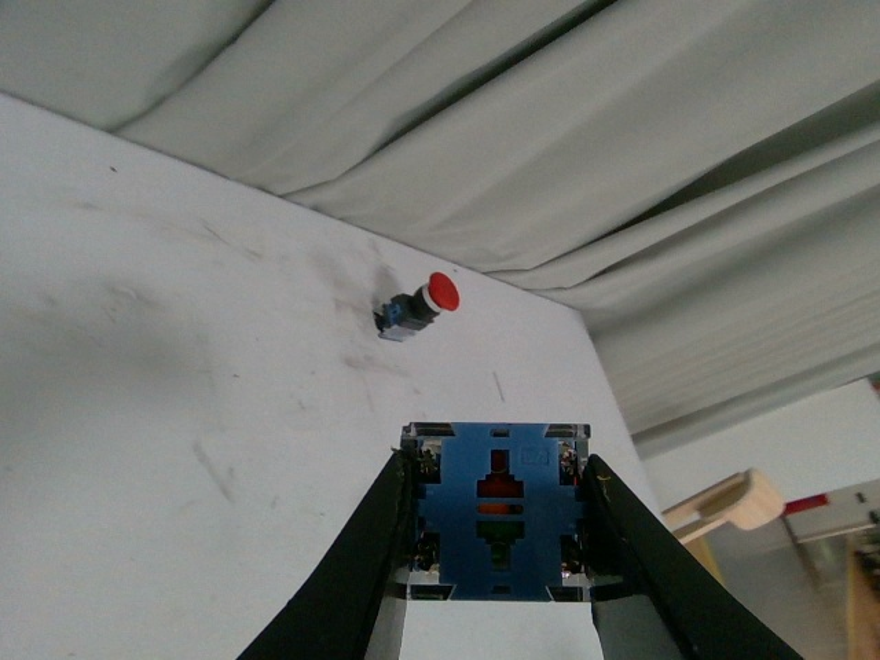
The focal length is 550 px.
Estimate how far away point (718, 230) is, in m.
0.70
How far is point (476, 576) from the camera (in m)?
0.09
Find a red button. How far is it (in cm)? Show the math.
Pixel: (442, 288)
Edges: (429, 277), (457, 305)
Apparent span = sqrt((457 - 429)^2 + (305 - 277)^2) = 40 px
Real span: about 3.6 cm
Distance = focal length * real span / apparent span = 550 * 3.6 / 40 = 49.5 cm
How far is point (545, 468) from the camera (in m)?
0.09
